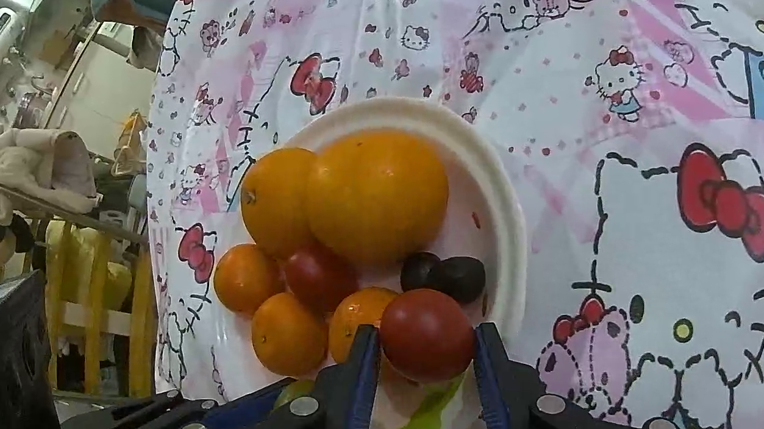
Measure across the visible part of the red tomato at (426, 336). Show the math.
True span ≈ 3.0 cm
Endpoints: (421, 289), (432, 382)
Span in the image = √((432 − 421)² + (382 − 289)²) = 94 px
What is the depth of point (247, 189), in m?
0.180
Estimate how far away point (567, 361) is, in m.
0.124
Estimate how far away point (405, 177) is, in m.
0.149
